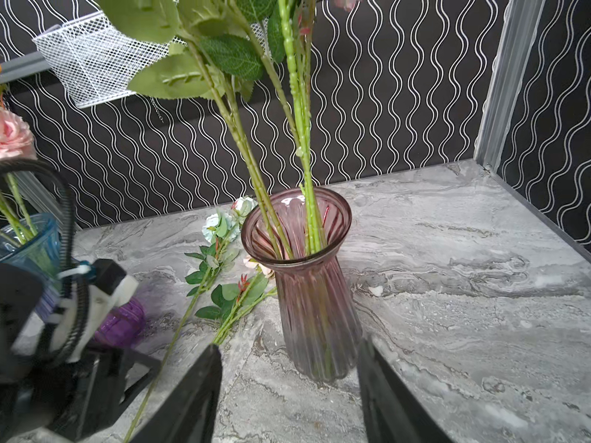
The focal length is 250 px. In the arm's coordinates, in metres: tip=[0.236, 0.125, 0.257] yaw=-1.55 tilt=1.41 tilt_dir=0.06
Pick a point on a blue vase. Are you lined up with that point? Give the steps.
Blue vase: at (34, 257)
Where the gripper would land if it went straight down: below the picture
Gap right in the picture: about -0.322 m
Gap up in the picture: about 0.165 m
Picture right, in the arm's axes = (cos(yaw), sin(yaw)) = (cos(-1.55), sin(-1.55)) = (0.021, -1.000)
Picture up, in the arm's axes = (-sin(yaw), cos(yaw)) = (1.000, 0.021)
Move = gap right * picture right + gap up * picture up = -0.322 * (0.021, -1.000) + 0.165 * (1.000, 0.021) = (0.158, 0.325) m
New position = tip + move = (0.236, 0.125) + (0.158, 0.325) = (0.394, 0.450) m
Distance to move = sqrt(0.158^2 + 0.325^2) = 0.361 m
Lined up (within 0.02 m)? 0.361 >= 0.02, so no
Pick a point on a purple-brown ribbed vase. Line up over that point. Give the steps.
Purple-brown ribbed vase: at (320, 319)
Where the gripper would land if it went straight down: below the picture
Gap right in the picture: about 0.003 m
Gap up in the picture: about 0.090 m
Picture right, in the arm's axes = (cos(yaw), sin(yaw)) = (cos(-1.55), sin(-1.55)) = (0.021, -1.000)
Picture up, in the arm's axes = (-sin(yaw), cos(yaw)) = (1.000, 0.021)
Move = gap right * picture right + gap up * picture up = 0.003 * (0.021, -1.000) + 0.090 * (1.000, 0.021) = (0.090, -0.001) m
New position = tip + move = (0.236, 0.125) + (0.090, -0.001) = (0.326, 0.124) m
Distance to move = sqrt(0.090^2 + (-0.001)^2) = 0.090 m
Already lined up (within 0.02 m)? 0.090 >= 0.02, so no
